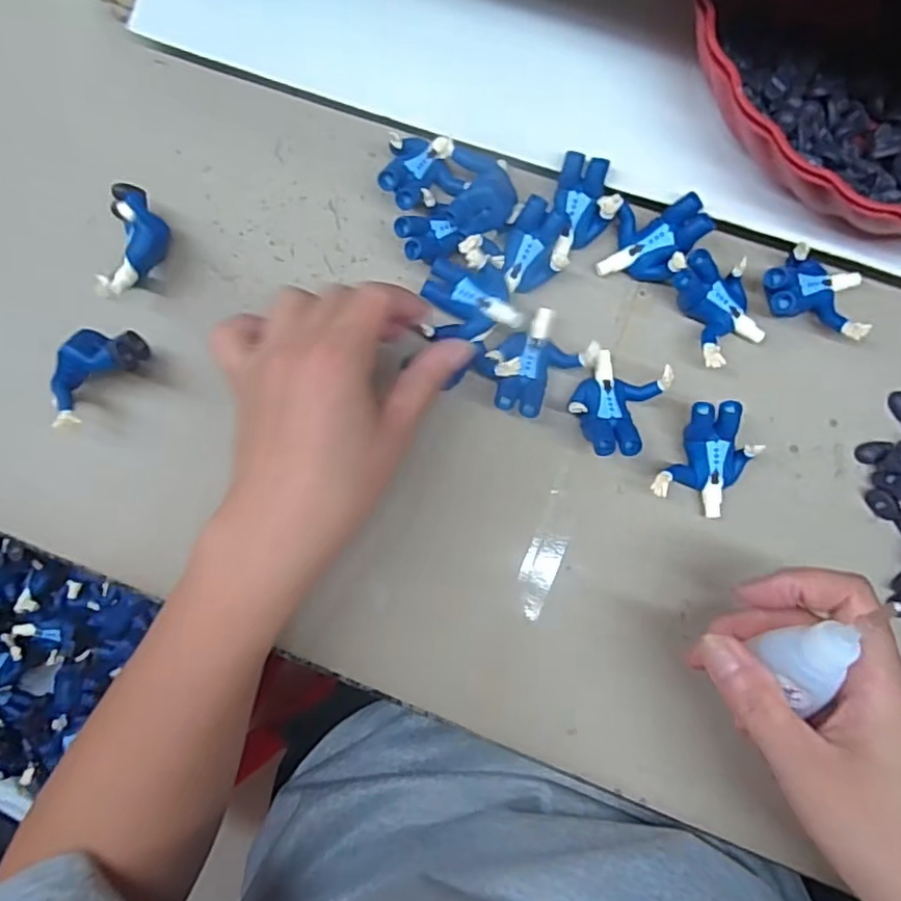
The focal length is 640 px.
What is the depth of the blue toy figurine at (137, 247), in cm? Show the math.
Edges: (133, 185), (116, 296)
Physical size ≈ 5.9 cm
Size in pixels = √((133 − 116)² + (296 − 185)²) = 112 px
Depth = focal length × physical size ÷ size in pixels = 640 × 5.9 ÷ 112 = 33.7 cm
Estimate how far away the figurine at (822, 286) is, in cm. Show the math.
Edges: (763, 292), (871, 326)
Physical size ≈ 5.8 cm
Size in pixels = √((871 − 763)² + (326 − 292)²) = 113 px
Depth = focal length × physical size ÷ size in pixels = 640 × 5.8 ÷ 113 = 32.8 cm
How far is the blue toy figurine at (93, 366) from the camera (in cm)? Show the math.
Edges: (54, 420), (149, 346)
Physical size ≈ 6.2 cm
Size in pixels = √((149 − 54)² + (420 − 346)²) = 120 px
Depth = focal length × physical size ÷ size in pixels = 640 × 6.2 ÷ 120 = 33.1 cm
